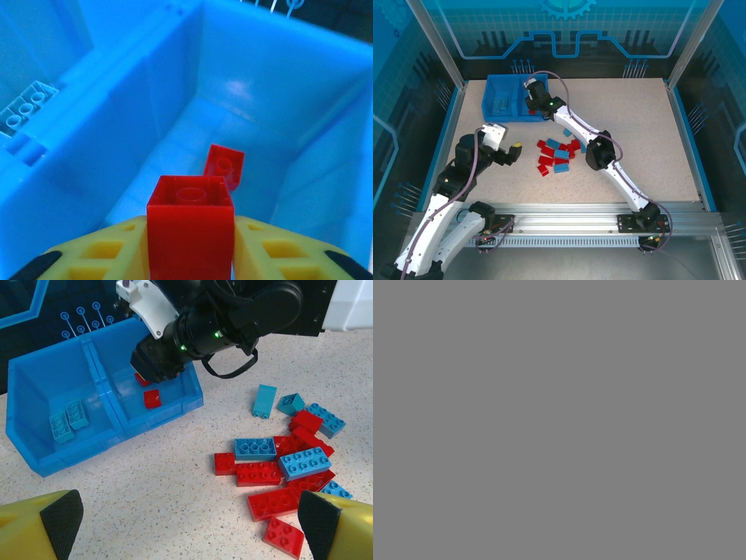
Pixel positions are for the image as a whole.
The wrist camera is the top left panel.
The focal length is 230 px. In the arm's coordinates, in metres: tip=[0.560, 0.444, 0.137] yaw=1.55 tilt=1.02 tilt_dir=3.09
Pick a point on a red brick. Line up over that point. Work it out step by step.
Red brick: pixel (189, 230)
Where the gripper would land: (190, 227)
Offset right in the picture ≈ -0.001 m
Offset up in the picture ≈ -0.004 m
Picture right, in the arm's axes = (cos(yaw), sin(yaw)) = (cos(1.55), sin(1.55)) = (0.021, 1.000)
Picture up, in the arm's axes = (-sin(yaw), cos(yaw)) = (-1.000, 0.021)
Move = offset right * picture right + offset up * picture up = -0.001 * (0.021, 1.000) + (-0.004) * (-1.000, 0.021) = (0.004, -0.001) m
New position = tip + move = (0.560, 0.444) + (0.004, -0.001) = (0.564, 0.443) m
Distance to move = sqrt(0.004^2 + (-0.001)^2) = 0.004 m
Lined up already (within 0.02 m)? 0.004 < 0.02, so yes
